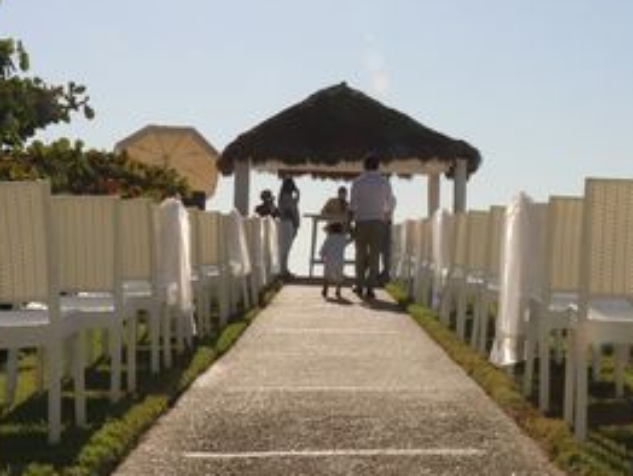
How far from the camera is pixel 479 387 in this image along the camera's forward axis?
7.92 m

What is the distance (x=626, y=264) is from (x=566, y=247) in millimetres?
1070

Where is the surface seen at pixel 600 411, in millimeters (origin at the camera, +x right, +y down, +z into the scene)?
(1390, 849, 6944)

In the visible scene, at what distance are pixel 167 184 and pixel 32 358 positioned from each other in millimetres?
6931

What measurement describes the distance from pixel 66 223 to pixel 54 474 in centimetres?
230

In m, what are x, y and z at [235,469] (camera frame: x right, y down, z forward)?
(-0.30, 0.86, 5.41)

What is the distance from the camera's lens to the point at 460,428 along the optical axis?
20.8 ft

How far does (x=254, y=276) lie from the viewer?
16.6 meters

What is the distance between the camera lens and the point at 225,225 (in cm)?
1299

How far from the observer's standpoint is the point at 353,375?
847 cm

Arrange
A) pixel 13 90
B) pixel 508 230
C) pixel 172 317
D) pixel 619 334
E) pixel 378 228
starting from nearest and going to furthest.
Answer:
pixel 619 334 → pixel 508 230 → pixel 13 90 → pixel 172 317 → pixel 378 228

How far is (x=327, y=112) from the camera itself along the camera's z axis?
24.7 meters

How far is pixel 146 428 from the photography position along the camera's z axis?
21.2 feet

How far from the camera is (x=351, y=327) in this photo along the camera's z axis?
1235cm

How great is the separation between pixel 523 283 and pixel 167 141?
21773mm

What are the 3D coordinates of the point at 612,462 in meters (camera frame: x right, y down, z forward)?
(1.12, 0.84, 5.36)

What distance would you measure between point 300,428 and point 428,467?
115 centimetres

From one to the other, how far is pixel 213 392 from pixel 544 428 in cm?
223

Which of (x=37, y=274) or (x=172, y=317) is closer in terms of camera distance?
(x=37, y=274)

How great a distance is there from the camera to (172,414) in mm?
6986

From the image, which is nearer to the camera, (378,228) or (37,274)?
(37,274)

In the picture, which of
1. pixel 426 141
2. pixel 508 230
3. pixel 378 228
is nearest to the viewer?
pixel 508 230

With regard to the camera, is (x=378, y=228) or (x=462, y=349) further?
(x=378, y=228)
